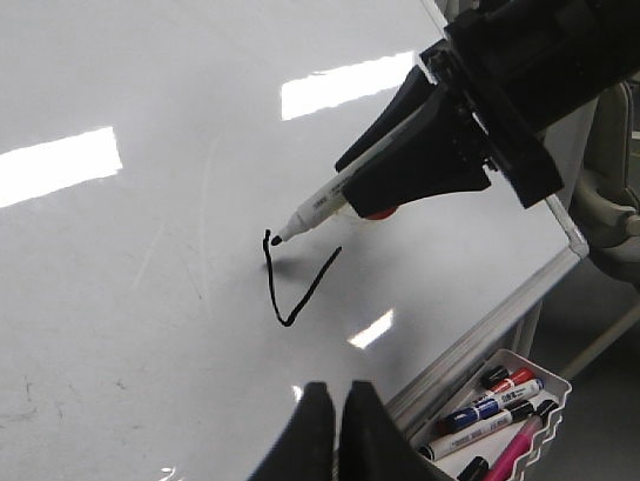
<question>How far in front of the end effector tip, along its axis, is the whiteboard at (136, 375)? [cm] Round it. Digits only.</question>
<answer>13</answer>
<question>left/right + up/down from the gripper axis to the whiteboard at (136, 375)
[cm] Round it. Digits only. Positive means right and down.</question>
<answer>(-9, 7)</answer>
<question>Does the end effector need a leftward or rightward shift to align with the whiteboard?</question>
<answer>left</answer>
